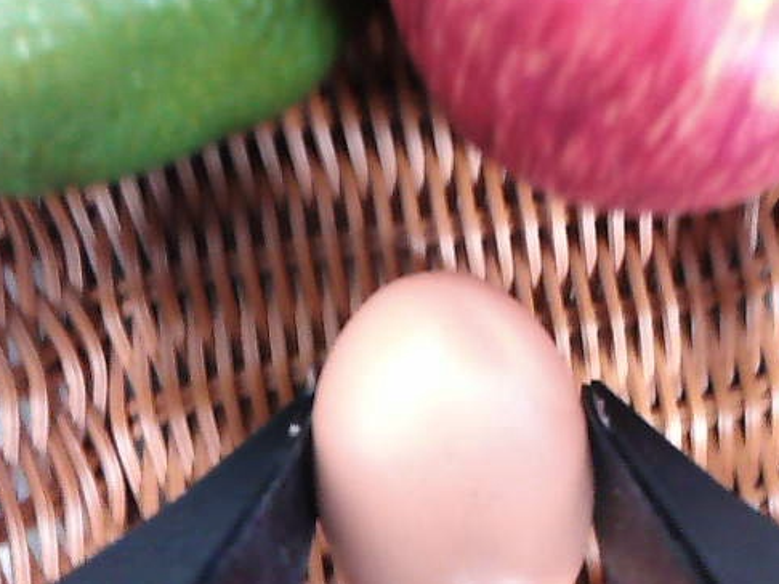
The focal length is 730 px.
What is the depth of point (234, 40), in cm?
9.7
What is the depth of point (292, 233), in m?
0.139
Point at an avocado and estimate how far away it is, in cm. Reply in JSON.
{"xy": [138, 2], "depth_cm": 8.8}
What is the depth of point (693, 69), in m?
0.068
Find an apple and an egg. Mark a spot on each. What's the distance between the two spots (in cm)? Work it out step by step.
Apple: pixel (654, 26), depth: about 6.6 cm
Egg: pixel (456, 467), depth: about 10.1 cm
Offset in the image plane: about 5.4 cm
Depth offset = 10.1 - 6.6 = 3.5 cm
Distance = sqrt(offset in the image plane^2 + depth offset^2) = sqrt(5.4^2 + 3.5^2) = 6.4 cm
